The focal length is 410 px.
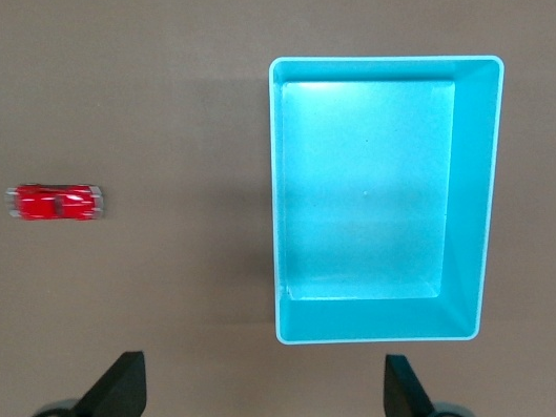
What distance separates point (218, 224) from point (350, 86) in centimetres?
24.7

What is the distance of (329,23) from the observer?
49.2cm

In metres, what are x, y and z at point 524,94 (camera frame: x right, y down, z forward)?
(0.314, -0.146, 0.503)

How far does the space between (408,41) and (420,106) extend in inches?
3.16

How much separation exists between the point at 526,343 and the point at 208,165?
20.56 inches

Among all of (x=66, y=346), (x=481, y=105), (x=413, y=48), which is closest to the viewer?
(x=481, y=105)

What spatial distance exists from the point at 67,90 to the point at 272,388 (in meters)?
0.49

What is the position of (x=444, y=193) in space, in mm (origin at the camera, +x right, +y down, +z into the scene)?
(222, -20, 534)

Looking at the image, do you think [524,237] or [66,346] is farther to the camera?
[66,346]

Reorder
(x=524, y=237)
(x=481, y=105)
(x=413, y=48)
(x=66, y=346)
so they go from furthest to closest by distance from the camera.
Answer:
(x=66, y=346), (x=524, y=237), (x=413, y=48), (x=481, y=105)

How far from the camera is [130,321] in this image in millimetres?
579

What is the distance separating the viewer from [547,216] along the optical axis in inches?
21.03

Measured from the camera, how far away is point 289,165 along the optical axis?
0.53 meters

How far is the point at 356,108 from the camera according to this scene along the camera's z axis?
514 mm

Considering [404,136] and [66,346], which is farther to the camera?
[66,346]

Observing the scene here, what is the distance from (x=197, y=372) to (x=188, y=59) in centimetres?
43.2

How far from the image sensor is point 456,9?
0.48 metres

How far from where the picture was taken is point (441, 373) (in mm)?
586

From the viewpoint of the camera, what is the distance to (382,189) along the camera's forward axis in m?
0.54

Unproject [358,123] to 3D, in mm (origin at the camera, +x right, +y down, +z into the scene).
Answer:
(104, -109, 518)

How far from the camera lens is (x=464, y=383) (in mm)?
589

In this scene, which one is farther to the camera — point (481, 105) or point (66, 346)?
point (66, 346)

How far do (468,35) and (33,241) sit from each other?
0.62 metres
